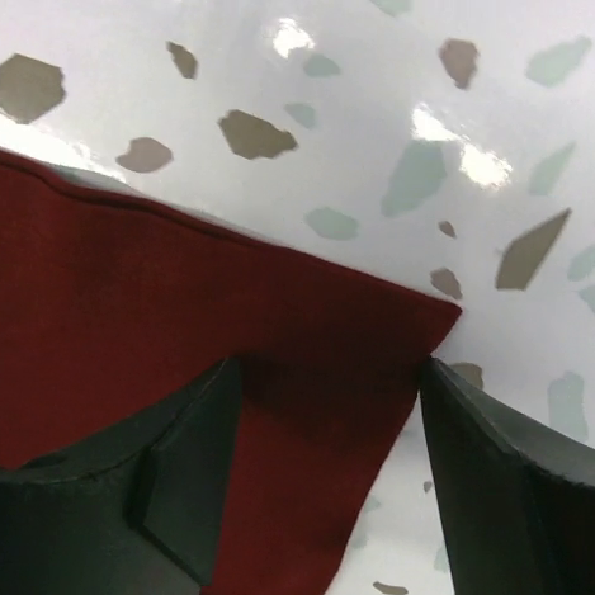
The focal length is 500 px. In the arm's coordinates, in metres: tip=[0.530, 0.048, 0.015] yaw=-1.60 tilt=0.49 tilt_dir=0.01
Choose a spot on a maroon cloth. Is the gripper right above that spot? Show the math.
Maroon cloth: at (74, 302)
Going straight down, the gripper lands at: (329, 366)
Gap right in the picture ~ -0.074 m
Gap up in the picture ~ 0.020 m
Picture right, in the arm's axes = (cos(yaw), sin(yaw)) = (cos(-1.60), sin(-1.60)) = (-0.029, -1.000)
Picture up, in the arm's axes = (-sin(yaw), cos(yaw)) = (1.000, -0.029)
Move = gap right * picture right + gap up * picture up = -0.074 * (-0.029, -1.000) + 0.020 * (1.000, -0.029) = (0.022, 0.073) m
Target = tip + move = (0.530, 0.048) + (0.022, 0.073) = (0.552, 0.121) m
Length of the move = sqrt(0.022**2 + 0.073**2) = 0.076 m
Lined up (within 0.02 m)? 0.076 >= 0.02, so no
